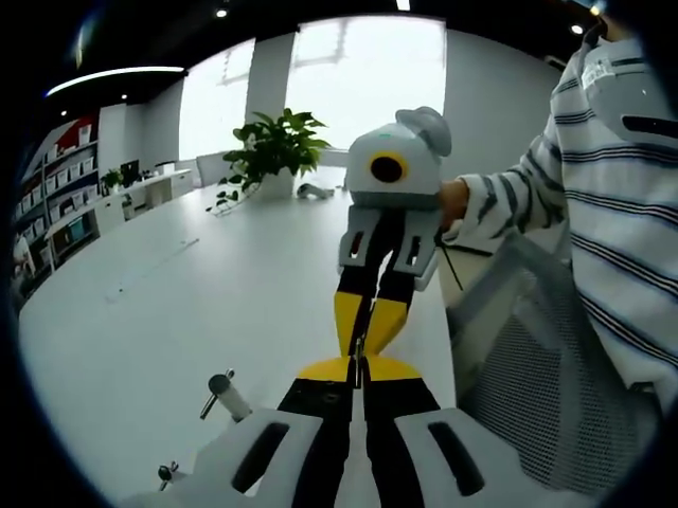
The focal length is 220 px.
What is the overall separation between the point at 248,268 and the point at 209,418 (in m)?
0.284

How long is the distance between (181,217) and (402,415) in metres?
0.857

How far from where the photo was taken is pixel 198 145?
2637 mm

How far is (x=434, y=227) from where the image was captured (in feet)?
0.553

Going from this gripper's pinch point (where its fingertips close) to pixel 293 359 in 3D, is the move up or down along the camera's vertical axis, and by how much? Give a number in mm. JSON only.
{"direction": "down", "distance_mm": 55}

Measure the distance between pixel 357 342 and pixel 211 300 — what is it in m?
0.272

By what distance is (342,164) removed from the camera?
2.312 metres

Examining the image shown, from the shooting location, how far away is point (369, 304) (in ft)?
0.524

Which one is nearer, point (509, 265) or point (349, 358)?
point (349, 358)

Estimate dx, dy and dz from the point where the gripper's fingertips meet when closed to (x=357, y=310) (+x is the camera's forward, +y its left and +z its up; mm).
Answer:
(35, 1, 24)

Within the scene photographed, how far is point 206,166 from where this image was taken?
49.11 inches

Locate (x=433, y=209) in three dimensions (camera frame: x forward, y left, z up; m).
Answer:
(0.174, -0.066, 0.042)

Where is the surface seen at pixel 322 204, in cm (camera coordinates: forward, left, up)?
(76.8, 11.1, 19.3)

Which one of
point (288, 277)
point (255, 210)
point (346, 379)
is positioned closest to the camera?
point (346, 379)

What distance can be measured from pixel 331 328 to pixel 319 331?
1.6cm

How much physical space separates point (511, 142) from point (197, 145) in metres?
4.345

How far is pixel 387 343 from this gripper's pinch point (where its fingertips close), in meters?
0.031

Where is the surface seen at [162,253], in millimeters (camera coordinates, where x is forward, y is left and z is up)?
(394, 462, 15)

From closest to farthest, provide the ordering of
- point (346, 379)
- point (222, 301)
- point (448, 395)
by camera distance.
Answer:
point (346, 379) < point (448, 395) < point (222, 301)

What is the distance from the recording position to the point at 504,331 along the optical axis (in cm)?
23.0

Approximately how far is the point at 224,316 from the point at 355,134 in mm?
2380

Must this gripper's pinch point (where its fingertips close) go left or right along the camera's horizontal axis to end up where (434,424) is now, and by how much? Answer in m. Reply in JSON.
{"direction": "right", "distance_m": 0.022}

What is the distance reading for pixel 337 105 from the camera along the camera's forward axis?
6.659 ft

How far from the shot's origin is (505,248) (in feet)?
0.847

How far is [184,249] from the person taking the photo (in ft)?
1.385

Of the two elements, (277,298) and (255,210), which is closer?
(277,298)
